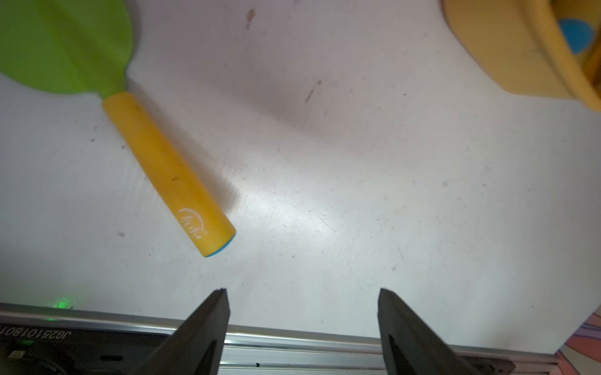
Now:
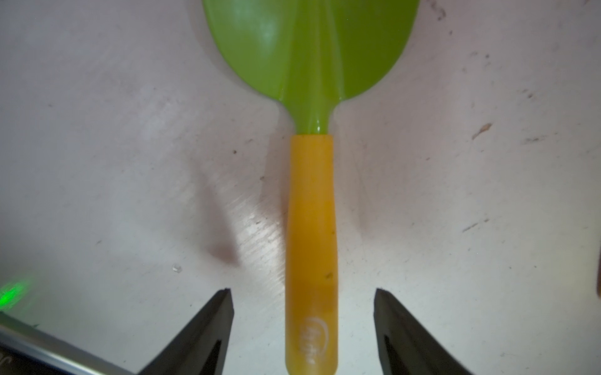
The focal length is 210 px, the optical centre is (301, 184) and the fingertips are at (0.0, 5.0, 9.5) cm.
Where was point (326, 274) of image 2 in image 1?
[172, 178]
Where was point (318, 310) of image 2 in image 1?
[181, 203]
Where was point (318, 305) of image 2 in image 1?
[178, 200]
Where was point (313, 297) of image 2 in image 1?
[172, 197]
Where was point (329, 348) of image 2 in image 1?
[207, 224]
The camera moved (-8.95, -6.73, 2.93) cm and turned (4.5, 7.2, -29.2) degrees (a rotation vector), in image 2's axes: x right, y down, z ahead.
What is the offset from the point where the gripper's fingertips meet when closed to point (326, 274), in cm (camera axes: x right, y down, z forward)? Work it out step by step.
Match in image 1: (172, 178)
Lens distortion: small
Corrected for the turn = (172, 178) rotated by (-4.5, -7.2, 29.2) degrees = (153, 120)
Parallax in x = 153 − 326 = -173 px
Pixels from centre = 153 − 301 = -148 px
Depth = (focal length × move right − pixels from centre × move ahead) ÷ parallax = (210 × (-8.95) − (-148) × 2.93) ÷ (-173) = (-1879.5 − (-433.64)) ÷ (-173) = -1445.86 ÷ (-173) = 8.4 cm
Right of the camera ≈ 1.0 cm
Down from the camera ≈ 3.4 cm
From the fingertips = (right, down, depth) − fingertips = (1.0, 3.4, 8.4) − (0.0, 5.0, 9.5) = (1.0, -1.6, -1.1) cm
Would closing now pinch that exact spot? no
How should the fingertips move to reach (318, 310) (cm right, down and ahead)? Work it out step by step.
Match in image 1: (181, 203)
Lens distortion: small
Corrected for the turn = (181, 203) rotated by (-4.5, -7.2, 29.2) degrees = (147, 148)
Parallax in x = 147 − 318 = -171 px
Pixels from centre = 147 − 301 = -154 px
Depth = (focal length × move right − pixels from centre × move ahead) ÷ parallax = (210 × (-8.95) − (-154) × 2.93) ÷ (-171) = (-1879.5 − (-451.22)) ÷ (-171) = -1428.28 ÷ (-171) = 8.4 cm
Right of the camera ≈ 0.7 cm
Down from the camera ≈ 4.7 cm
From the fingertips = (right, down, depth) − fingertips = (0.7, 4.7, 8.4) − (0.0, 5.0, 9.5) = (0.7, -0.3, -1.1) cm
Would closing now pinch that exact spot? yes
